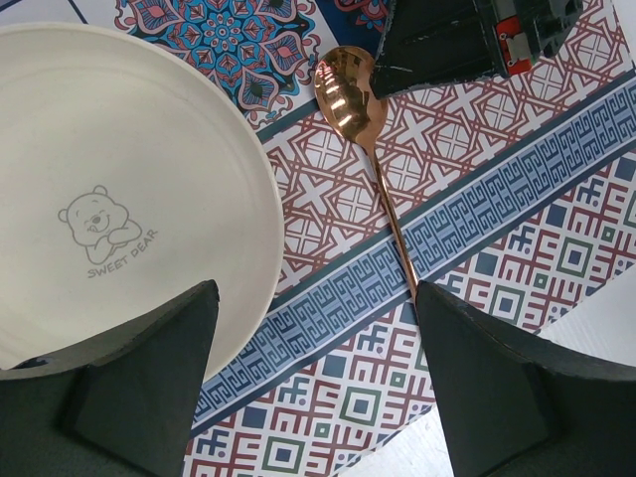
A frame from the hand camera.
Along the optical axis, what's the offset from the point at <461, 365> to the point at <93, 21>?
10.0 cm, approximately.
What distance separates the point at <61, 301> from the camera?
About 21.5 cm from the camera.
Does the point at <557, 347> lie beyond 5 cm of the camera?
Yes.
